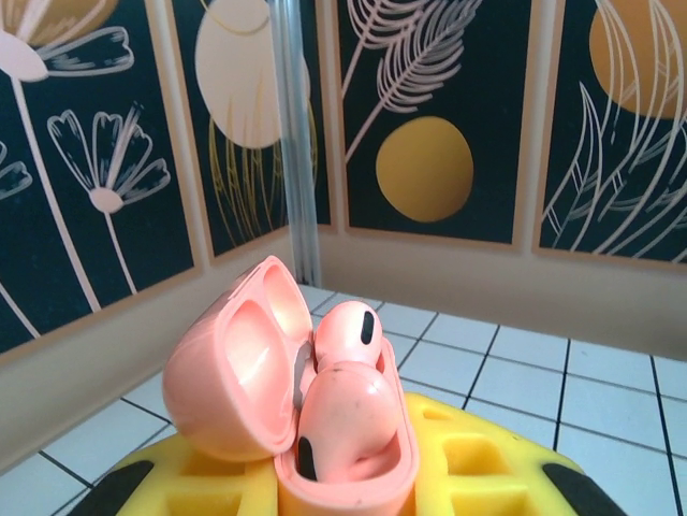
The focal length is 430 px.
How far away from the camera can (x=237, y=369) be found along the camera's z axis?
2.49 inches

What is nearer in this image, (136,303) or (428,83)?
(136,303)

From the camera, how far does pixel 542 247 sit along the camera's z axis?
67.8cm

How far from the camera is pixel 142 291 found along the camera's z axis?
599 mm

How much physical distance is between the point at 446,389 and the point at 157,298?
1.396 feet

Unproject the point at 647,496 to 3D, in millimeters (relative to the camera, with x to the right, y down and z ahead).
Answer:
(277, 213, 381)

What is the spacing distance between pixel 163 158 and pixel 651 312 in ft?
2.458

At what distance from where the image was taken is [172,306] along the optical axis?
0.646 m

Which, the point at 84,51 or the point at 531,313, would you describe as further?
the point at 531,313

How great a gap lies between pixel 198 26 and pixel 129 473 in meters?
0.696

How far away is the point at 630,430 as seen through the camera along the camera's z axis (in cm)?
45.4

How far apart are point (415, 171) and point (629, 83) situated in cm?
32.3

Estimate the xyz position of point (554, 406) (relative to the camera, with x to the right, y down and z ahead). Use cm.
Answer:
(25.0, 17.2, 49.4)

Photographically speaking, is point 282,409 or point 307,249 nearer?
point 282,409

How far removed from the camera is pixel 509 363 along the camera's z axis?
1.894ft

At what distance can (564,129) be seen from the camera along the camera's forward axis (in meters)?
0.610

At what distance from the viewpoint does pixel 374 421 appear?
6.2 cm

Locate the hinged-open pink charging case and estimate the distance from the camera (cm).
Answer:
(230, 372), 5.7 cm
